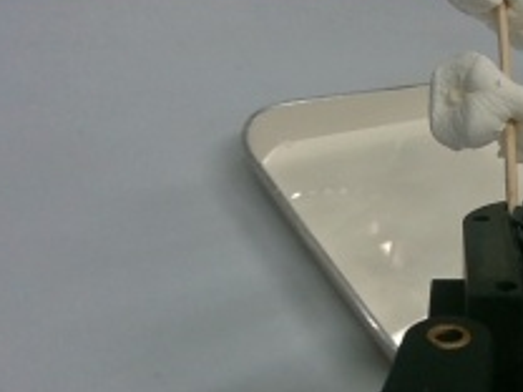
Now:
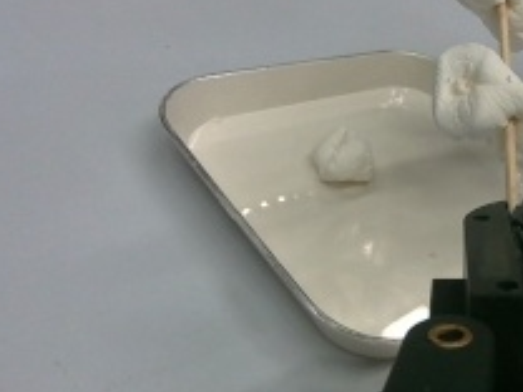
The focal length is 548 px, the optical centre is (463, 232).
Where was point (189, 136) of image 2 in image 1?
[264, 157]
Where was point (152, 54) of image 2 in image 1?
[226, 71]
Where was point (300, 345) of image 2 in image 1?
[360, 352]
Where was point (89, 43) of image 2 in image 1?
[171, 60]
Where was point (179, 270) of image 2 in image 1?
[256, 277]
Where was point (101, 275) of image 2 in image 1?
[190, 278]
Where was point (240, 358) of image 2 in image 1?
[309, 360]
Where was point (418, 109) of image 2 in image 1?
hidden
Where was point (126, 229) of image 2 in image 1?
[210, 237]
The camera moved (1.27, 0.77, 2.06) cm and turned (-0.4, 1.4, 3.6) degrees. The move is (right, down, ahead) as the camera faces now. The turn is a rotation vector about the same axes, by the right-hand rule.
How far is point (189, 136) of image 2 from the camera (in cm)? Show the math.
Same point in image 1: (264, 157)
Lens distortion: small
With the camera's turn undone = (264, 157) rotated by (0.4, -1.4, -3.6) degrees = (244, 166)
Shift in x = 244 - 189 = 55 px
Pixels from centre = 244 - 463 = -219 px
Depth = (focal length * move right - pixels from centre * move ahead) / shift = (548 * 1.27 - (-219) * 2.06) / 55 = (695.96 - (-451.14)) / 55 = 1147.1 / 55 = 20.9 cm
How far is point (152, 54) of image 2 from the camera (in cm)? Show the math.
Same point in image 1: (226, 71)
Lens distortion: small
With the camera's turn undone = (226, 71) rotated by (0.4, -1.4, -3.6) degrees = (200, 81)
Shift in x = 200 - 152 = 48 px
Pixels from centre = 200 - 463 = -263 px
Depth = (focal length * move right - pixels from centre * move ahead) / shift = (548 * 1.27 - (-263) * 2.06) / 48 = (695.96 - (-541.78)) / 48 = 1237.74 / 48 = 25.8 cm
